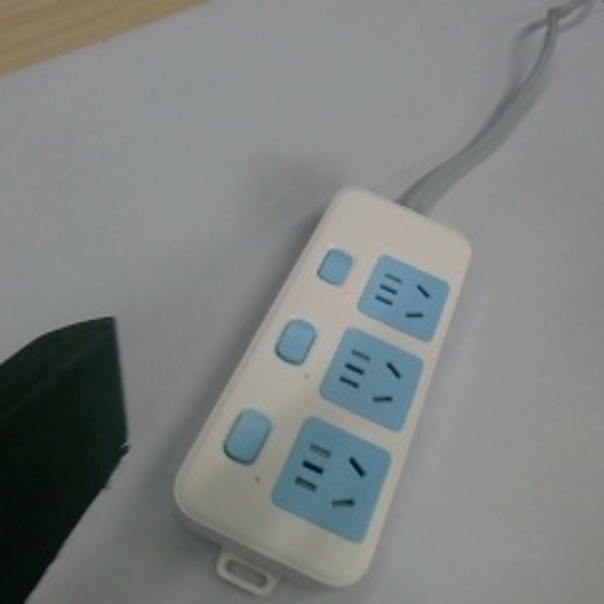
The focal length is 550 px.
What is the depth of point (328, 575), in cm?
17.6
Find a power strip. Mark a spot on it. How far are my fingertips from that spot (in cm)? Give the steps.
Where the fingertips would meet: pixel (376, 338), depth ≈ 11.4 cm
Power strip: pixel (290, 471), depth ≈ 18.9 cm
Forward = object depth - fingertip depth = 18.9 - 11.4 = 7.5 cm
Right of the fingertips ≈ -2.3 cm
Down from the fingertips ≈ 5.1 cm
Total distance = √(forward² + right² + down²) = √(7.5² + (-2.3)² + 5.1²) = 9.4 cm
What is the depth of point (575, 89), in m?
0.40
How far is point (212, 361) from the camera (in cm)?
23.7
